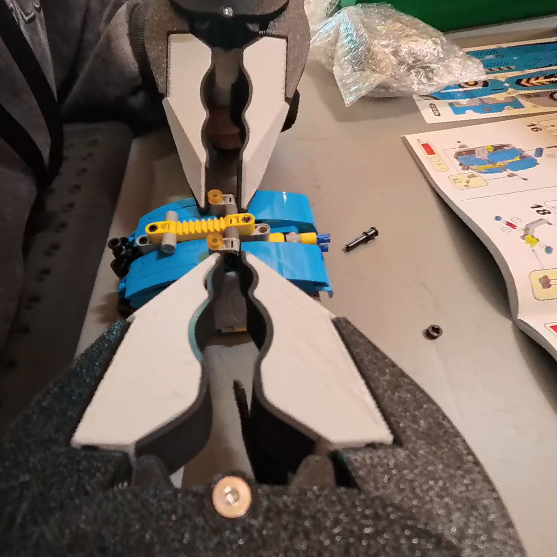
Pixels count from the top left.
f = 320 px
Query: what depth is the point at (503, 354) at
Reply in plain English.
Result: It's about 193 millimeters away.
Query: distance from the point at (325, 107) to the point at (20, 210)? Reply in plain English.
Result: ~288 millimeters
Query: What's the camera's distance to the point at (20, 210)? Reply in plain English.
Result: About 187 millimeters.
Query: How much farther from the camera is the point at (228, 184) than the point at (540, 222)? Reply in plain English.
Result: Something like 56 millimeters.
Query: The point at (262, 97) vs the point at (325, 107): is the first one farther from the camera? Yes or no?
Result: No
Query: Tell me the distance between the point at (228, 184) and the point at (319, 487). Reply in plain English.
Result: That's roughly 258 millimeters.
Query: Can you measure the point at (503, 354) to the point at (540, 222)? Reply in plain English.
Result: Around 89 millimeters, point to point.
